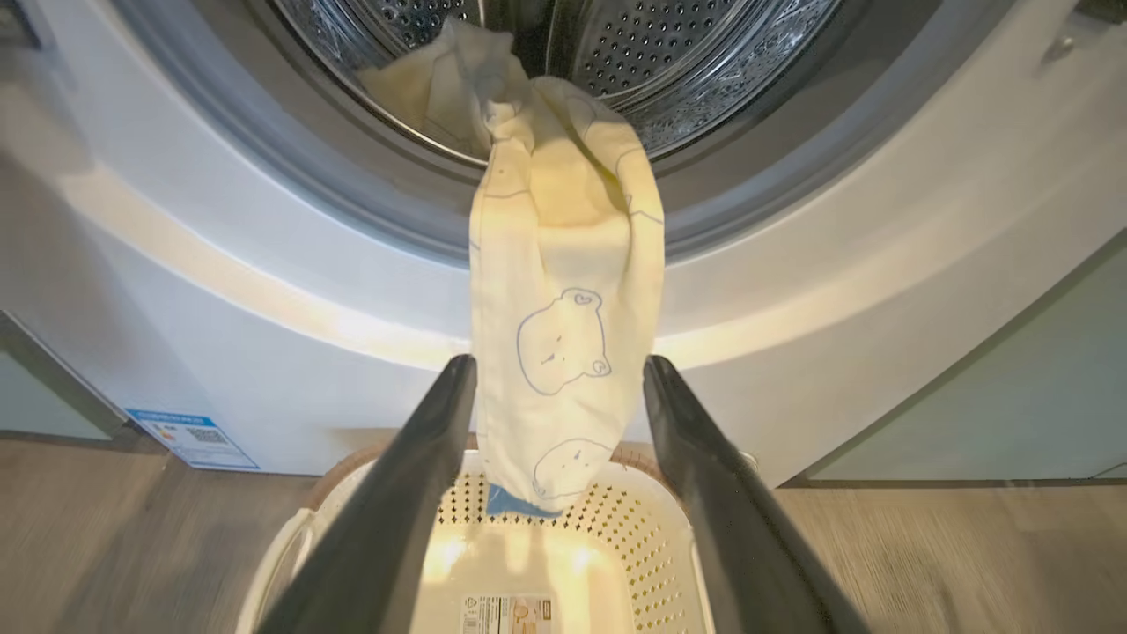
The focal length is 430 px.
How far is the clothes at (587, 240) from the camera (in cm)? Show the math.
True size ≈ 10.2 cm
Endpoints: (469, 275), (665, 218)
Apparent size = √((665 − 469)² + (275 − 218)²) = 204 px
Depth = focal length × true size ÷ apparent size = 430 × 10.2 ÷ 204 = 21.5 cm
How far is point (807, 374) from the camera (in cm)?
28.3
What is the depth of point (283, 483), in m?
0.43
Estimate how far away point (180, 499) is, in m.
0.41
